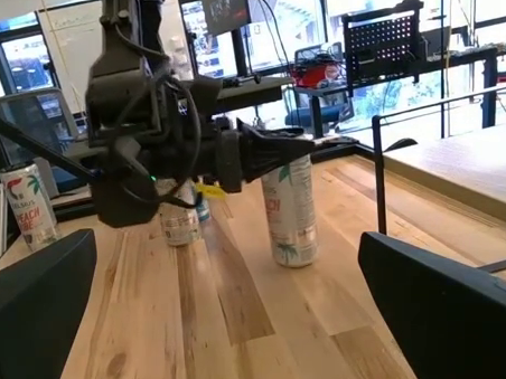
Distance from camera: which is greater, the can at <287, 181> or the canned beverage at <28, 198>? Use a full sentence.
Comparing the can at <287, 181> with the canned beverage at <28, 198>, the object at greater depth is the canned beverage.

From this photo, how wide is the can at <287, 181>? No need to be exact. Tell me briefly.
The breadth of the can at <287, 181> is about 5 cm.

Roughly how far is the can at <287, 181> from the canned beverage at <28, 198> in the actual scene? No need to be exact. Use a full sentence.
A straight line from the can at <287, 181> to the canned beverage at <28, 198> would be 41 cm long.

